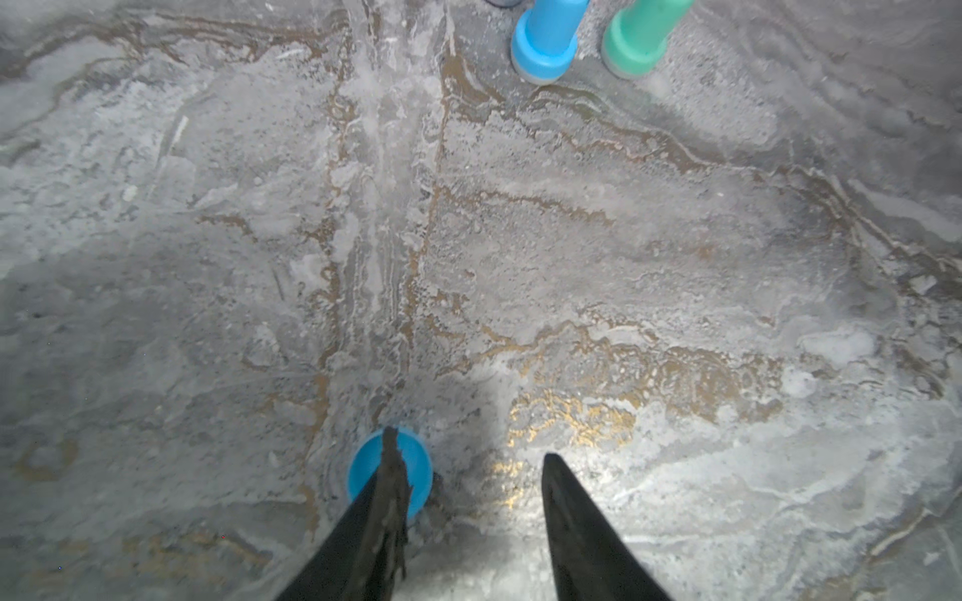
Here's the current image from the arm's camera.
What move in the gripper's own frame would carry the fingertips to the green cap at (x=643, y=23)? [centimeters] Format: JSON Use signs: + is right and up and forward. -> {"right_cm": 6.5, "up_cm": 11.3, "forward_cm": 9.5}
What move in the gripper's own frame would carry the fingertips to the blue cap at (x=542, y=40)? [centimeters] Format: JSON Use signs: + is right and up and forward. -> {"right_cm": 2.6, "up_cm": 10.7, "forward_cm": 9.0}
